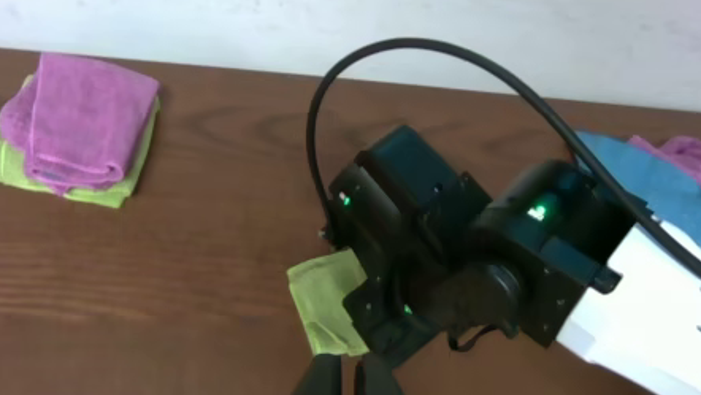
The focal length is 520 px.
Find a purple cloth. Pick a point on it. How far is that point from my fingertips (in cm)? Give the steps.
Where the fingertips would meet: at (337, 378), depth: about 9.5 cm
Purple cloth: at (75, 115), depth: about 51.8 cm
Ahead = object depth - fingertip depth = 51.8 - 9.5 = 42.3 cm
Right of the fingertips: about -27.0 cm
Down from the fingertips: about -11.6 cm
Total distance = sqrt(ahead^2 + right^2 + down^2) = sqrt(42.3^2 + (-27.0)^2 + (-11.6)^2) = 51.5 cm
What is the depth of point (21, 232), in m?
0.521
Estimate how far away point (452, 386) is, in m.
0.523
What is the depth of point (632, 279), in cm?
22.2
